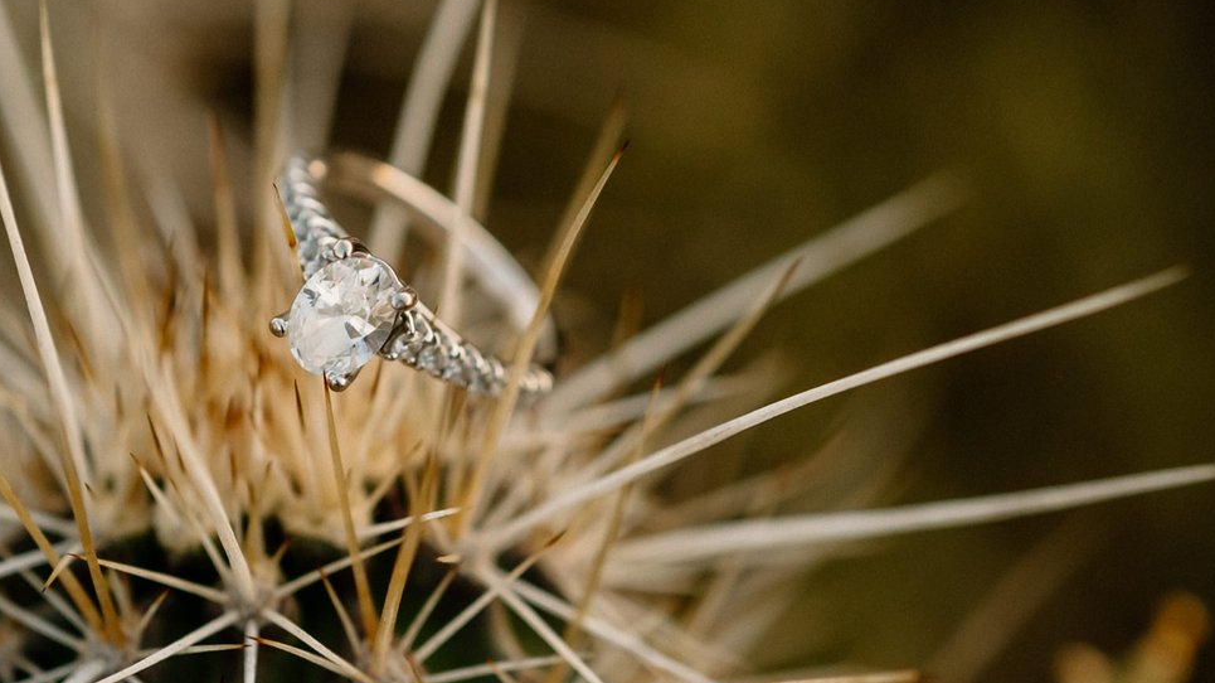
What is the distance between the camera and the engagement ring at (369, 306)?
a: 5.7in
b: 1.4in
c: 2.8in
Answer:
a
